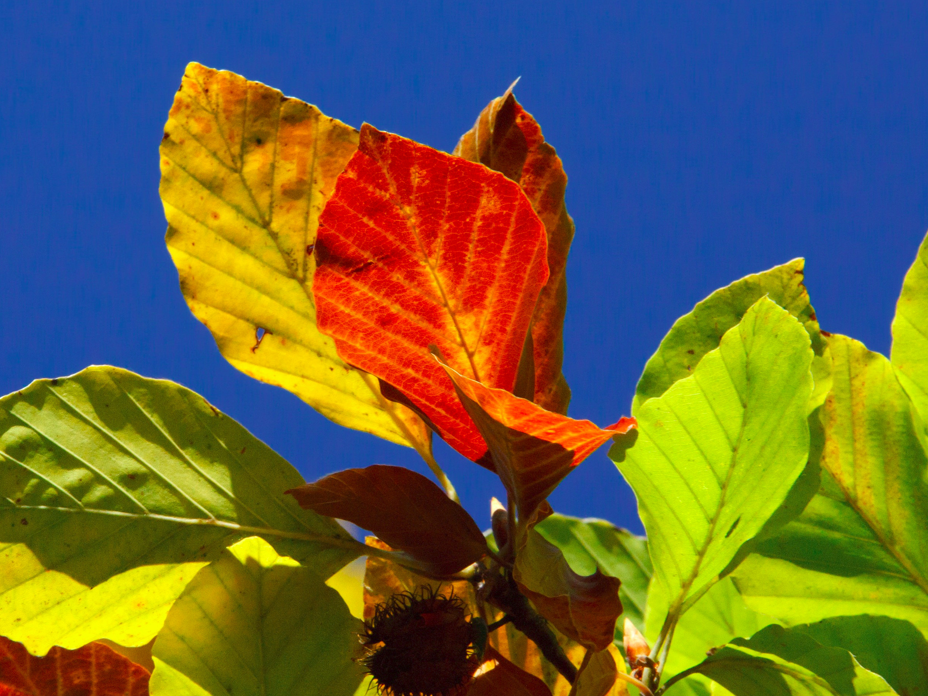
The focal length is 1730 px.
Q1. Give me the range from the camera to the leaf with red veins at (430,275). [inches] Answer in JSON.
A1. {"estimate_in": 10.9}

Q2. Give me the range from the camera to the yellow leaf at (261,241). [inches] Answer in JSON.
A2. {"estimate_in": 11.7}

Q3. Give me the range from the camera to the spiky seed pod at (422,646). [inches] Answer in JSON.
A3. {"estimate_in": 11.2}

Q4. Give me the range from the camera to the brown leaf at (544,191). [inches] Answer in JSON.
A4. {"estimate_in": 12.1}

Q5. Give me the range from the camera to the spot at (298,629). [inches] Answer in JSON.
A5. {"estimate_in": 10.9}

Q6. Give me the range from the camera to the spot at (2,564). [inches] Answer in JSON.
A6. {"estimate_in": 11.1}

